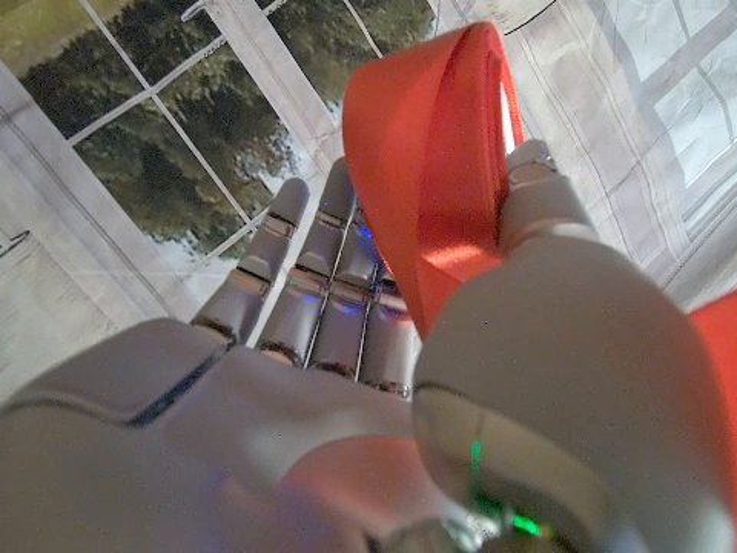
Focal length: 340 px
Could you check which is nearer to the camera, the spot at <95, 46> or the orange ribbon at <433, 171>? The orange ribbon at <433, 171> is the nearer one.
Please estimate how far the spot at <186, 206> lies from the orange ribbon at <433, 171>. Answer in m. They're about 0.274 m apart.
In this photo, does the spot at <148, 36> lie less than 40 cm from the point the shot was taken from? Yep.
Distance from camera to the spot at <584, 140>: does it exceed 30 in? Nope.
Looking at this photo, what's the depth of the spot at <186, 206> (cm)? Approximately 30.2 cm.
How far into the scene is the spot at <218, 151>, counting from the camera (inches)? About 12.1 in.
